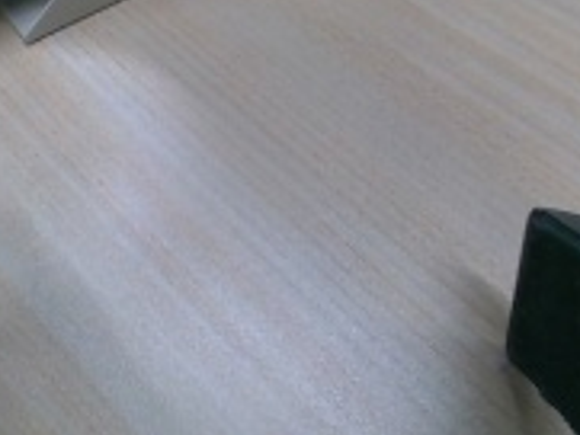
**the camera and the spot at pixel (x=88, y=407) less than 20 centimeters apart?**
yep

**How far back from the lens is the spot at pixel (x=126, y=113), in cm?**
approximately 12.1 centimeters

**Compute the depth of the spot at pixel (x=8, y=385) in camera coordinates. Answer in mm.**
approximately 96 millimeters

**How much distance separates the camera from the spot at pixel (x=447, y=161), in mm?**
approximately 124 millimeters

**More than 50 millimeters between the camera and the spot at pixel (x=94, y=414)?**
yep

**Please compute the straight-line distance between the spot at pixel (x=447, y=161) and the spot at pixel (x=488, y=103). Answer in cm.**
approximately 1.6 centimeters

